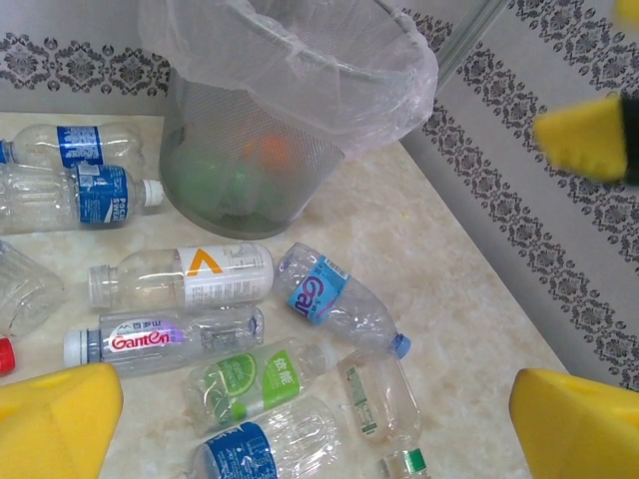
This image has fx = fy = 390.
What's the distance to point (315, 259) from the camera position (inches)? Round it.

19 inches

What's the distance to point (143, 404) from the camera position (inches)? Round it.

14 inches

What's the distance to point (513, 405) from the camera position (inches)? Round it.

4 inches

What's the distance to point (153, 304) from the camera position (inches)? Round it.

16 inches

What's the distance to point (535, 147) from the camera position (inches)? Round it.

27 inches

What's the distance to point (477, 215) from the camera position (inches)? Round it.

31 inches

